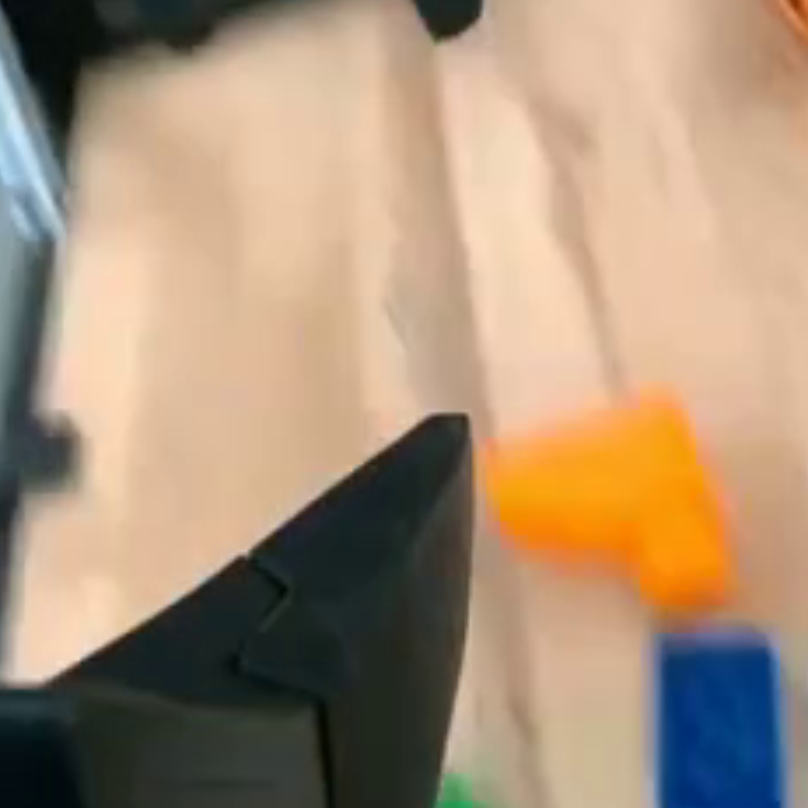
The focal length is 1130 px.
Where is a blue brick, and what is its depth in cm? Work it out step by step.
Pixel: (718, 725)
Edges: (659, 734), (781, 734)
Size in pixels = 781 - 659 = 122 px
Physical size: about 3.1 cm
Distance = focal length * physical size / size in pixels = 1130 * 3.1 / 122 = 28.7 cm
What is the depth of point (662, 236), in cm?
40.9
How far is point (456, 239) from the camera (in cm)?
43.6
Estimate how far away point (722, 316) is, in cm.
38.2
